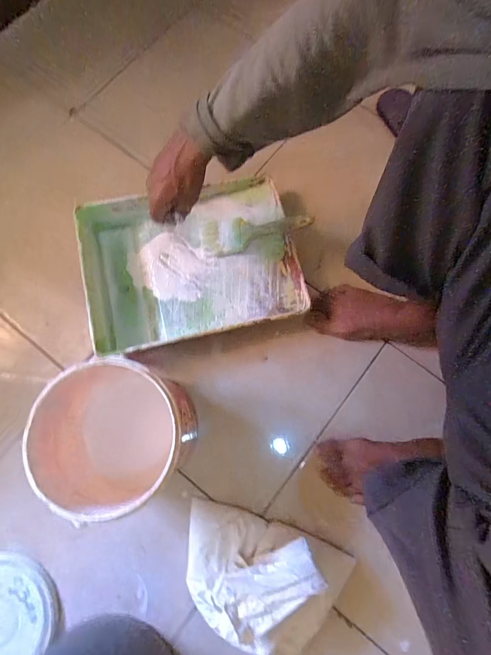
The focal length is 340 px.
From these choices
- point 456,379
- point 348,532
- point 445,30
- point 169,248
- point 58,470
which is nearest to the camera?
point 445,30

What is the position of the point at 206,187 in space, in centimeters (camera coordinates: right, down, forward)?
(-7.1, -25.3, 61.9)

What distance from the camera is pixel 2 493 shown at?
21.80 inches

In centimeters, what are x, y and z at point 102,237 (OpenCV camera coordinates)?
(-25.7, -16.2, 61.6)

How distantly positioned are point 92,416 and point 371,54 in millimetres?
555

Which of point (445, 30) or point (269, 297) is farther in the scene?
point (269, 297)

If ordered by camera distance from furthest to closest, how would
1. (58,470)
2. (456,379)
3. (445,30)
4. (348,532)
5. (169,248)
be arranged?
(169,248)
(348,532)
(58,470)
(456,379)
(445,30)

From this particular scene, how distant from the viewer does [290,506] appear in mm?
555

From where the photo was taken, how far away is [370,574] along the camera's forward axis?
0.54m

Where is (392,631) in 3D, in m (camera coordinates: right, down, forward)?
(0.222, 0.461, 0.518)

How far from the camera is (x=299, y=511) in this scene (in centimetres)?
55.3

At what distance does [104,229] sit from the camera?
0.62m

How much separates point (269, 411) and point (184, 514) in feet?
0.71

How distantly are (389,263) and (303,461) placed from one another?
0.35 metres

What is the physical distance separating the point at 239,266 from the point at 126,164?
357mm

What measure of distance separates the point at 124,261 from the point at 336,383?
451 millimetres

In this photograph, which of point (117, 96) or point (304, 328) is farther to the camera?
point (117, 96)

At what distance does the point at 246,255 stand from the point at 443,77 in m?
0.36

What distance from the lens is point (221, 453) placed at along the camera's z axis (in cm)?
57.9

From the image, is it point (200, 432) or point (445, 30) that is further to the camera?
point (200, 432)

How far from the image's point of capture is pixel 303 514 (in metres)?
0.55

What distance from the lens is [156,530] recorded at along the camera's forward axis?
1.807ft

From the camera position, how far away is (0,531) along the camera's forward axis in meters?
0.54
